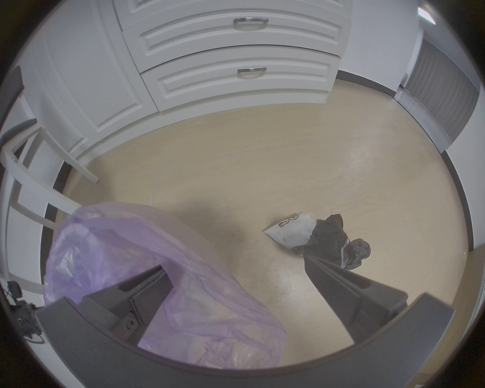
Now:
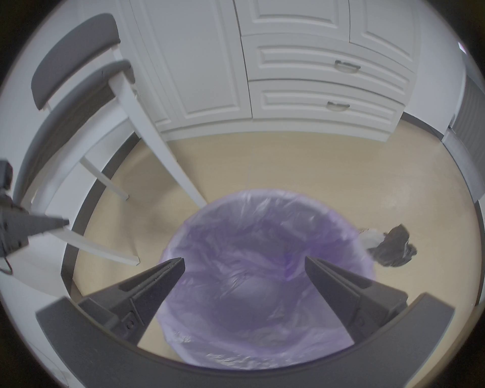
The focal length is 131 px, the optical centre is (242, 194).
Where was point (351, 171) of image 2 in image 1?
[277, 143]
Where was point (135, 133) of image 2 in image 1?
[67, 159]
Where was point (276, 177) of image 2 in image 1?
[184, 174]
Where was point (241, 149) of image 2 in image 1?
[152, 150]
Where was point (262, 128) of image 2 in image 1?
[174, 119]
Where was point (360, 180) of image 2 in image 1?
[289, 151]
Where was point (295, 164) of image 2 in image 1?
[206, 151]
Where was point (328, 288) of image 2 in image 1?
on the gripper
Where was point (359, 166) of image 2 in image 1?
[288, 135]
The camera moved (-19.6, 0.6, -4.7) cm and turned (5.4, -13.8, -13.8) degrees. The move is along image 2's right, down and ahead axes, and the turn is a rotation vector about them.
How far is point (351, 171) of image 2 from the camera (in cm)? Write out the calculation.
In image 1: (277, 143)
Lens distortion: too large to triangulate
Depth: about 43.2 cm
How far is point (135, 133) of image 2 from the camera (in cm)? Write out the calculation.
In image 1: (67, 159)
Lens distortion: too large to triangulate
Depth: about 85.8 cm
